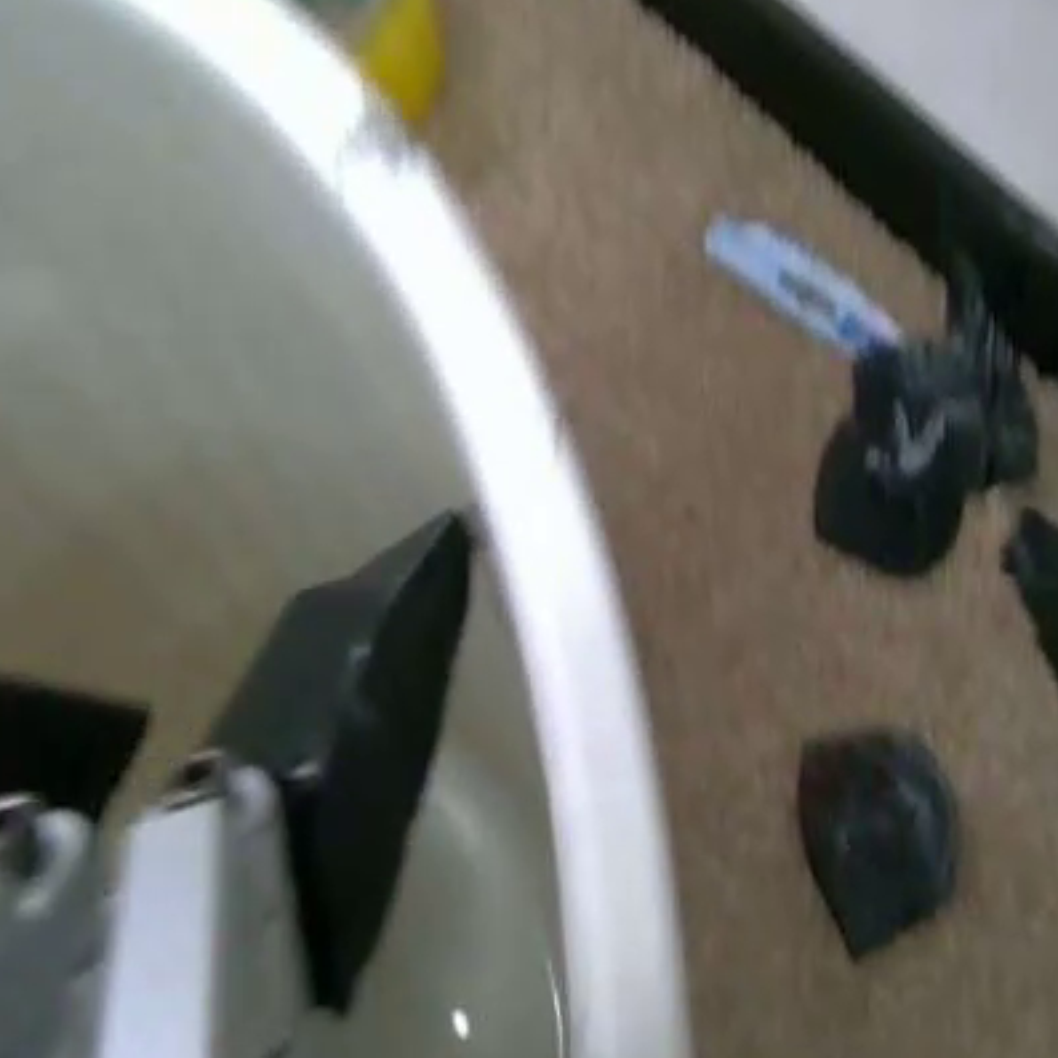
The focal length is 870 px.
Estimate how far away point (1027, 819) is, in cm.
33.4
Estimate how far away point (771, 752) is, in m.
0.351
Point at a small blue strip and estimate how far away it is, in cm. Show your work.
Position in the image: (800, 299)
Opposite edges: (713, 224), (885, 345)
Apparent size = √((885 - 713)² + (345 - 224)²) = 210 px
Actual size ≈ 9.3 cm
Depth = focal length × actual size / apparent size = 870 × 9.3 / 210 = 38.5 cm
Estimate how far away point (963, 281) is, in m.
0.386
